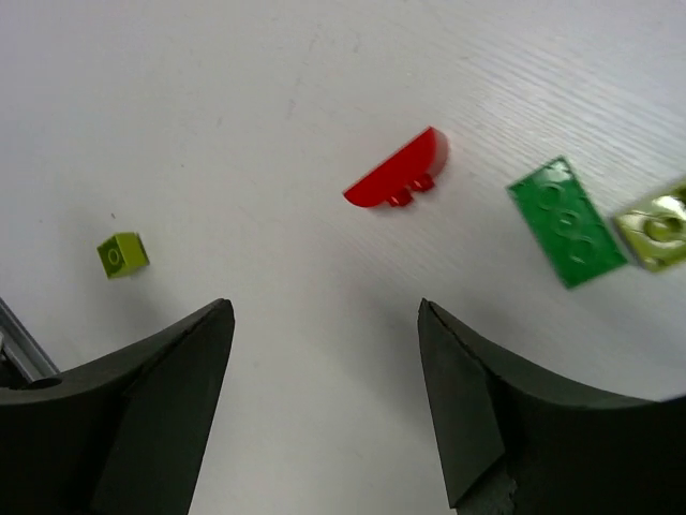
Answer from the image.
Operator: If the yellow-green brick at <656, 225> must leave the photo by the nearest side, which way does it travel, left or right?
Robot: right
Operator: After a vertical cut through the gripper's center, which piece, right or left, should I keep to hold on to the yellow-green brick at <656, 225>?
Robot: right
